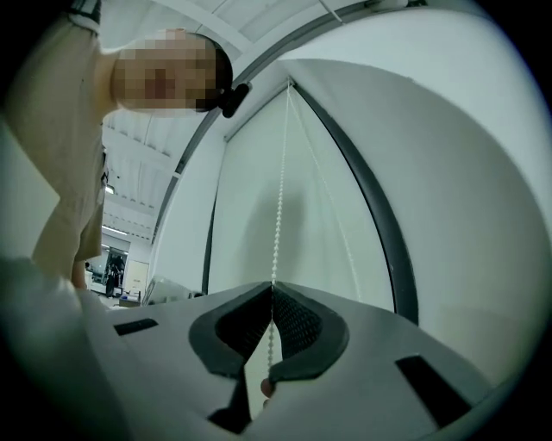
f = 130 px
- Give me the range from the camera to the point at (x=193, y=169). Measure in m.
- Around 0.754 m
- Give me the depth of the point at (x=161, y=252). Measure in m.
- Around 0.482 m
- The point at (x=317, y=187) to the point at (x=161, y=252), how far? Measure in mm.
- Around 692 mm
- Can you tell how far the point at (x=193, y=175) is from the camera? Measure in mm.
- Around 742 mm
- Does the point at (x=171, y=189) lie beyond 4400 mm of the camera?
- No
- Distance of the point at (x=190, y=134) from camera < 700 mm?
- No
